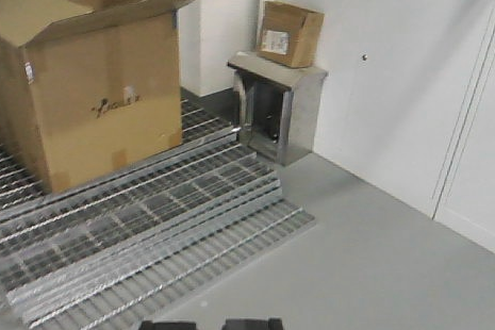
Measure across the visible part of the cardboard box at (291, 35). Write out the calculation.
Actual size ≈ 21.5 cm
Edge pixels: (262, 28), (317, 42)
Apparent size = sqrt((317 - 262)^2 + (42 - 28)^2) = 57 px
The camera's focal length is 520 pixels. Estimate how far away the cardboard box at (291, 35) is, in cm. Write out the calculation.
Depth = focal length * actual size / apparent size = 520 * 21.5 / 57 = 196.1 cm
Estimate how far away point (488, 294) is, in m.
1.550
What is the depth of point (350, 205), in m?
1.904
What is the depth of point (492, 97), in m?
1.529
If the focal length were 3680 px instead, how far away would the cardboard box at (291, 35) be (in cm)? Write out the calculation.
Depth = focal length * actual size / apparent size = 3680 * 21.5 / 57 = 1388.1 cm
